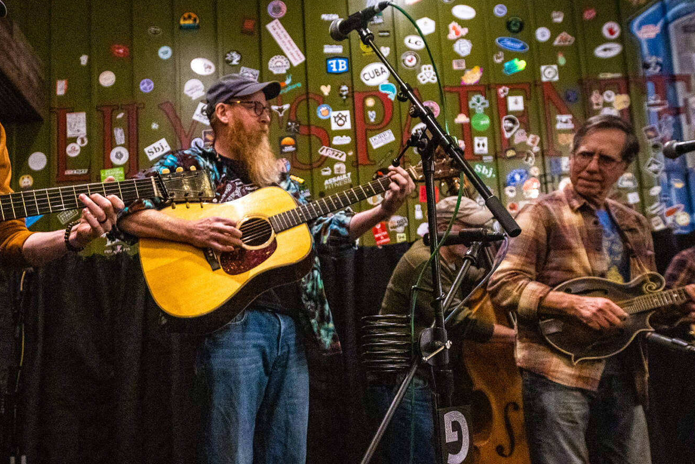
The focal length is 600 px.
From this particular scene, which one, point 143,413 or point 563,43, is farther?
point 563,43

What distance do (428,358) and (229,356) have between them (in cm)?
87

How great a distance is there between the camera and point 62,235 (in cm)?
171

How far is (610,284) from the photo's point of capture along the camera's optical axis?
2.45m

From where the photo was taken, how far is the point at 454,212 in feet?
5.98

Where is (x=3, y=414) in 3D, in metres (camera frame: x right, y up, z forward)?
(-1.72, -0.92, 2.75)

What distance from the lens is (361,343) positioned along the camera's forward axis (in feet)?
10.3

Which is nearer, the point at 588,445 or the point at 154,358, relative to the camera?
the point at 588,445

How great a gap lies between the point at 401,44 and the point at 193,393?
3.05 metres

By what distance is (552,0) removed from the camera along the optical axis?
4980 mm

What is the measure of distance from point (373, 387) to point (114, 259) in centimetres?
165

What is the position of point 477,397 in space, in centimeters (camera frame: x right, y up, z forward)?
(64, -84, 308)

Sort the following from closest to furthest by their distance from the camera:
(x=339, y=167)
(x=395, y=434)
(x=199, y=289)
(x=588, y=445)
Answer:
(x=199, y=289)
(x=588, y=445)
(x=395, y=434)
(x=339, y=167)

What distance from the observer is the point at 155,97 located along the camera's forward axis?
4.42m

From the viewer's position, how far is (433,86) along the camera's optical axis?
4.64 m

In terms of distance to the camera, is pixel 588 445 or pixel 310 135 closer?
pixel 588 445

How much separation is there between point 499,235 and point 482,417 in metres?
1.62

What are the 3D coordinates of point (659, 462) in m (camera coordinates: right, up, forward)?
(1.71, -1.29, 3.50)

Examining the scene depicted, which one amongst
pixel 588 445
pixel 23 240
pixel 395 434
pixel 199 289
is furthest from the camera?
pixel 395 434

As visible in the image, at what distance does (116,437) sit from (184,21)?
3.08m

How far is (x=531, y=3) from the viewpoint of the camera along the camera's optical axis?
495cm

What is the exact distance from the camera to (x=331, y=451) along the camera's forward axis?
3310mm

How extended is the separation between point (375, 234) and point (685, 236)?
5.91 feet
